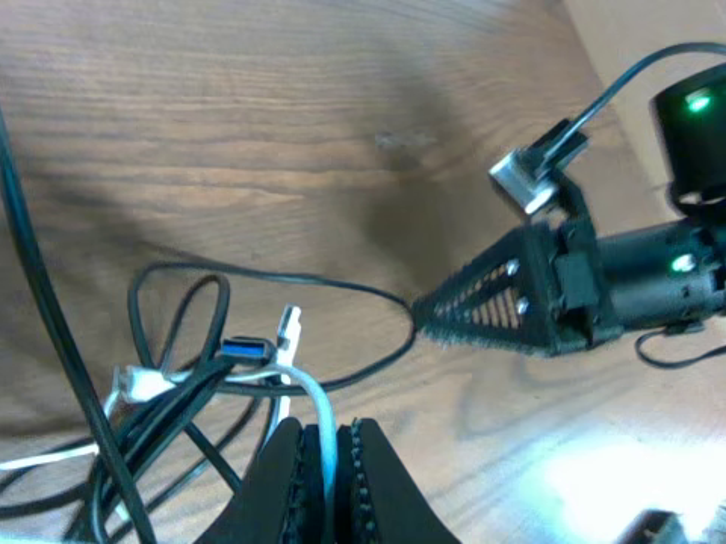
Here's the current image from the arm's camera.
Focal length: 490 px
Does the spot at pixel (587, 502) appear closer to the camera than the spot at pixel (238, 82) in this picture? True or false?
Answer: false
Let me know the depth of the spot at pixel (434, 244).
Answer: ~457 millimetres
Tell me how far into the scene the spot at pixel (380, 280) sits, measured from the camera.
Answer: ~402 millimetres
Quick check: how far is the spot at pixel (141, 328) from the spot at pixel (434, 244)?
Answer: ~270 millimetres
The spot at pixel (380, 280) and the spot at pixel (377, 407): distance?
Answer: ~101 millimetres
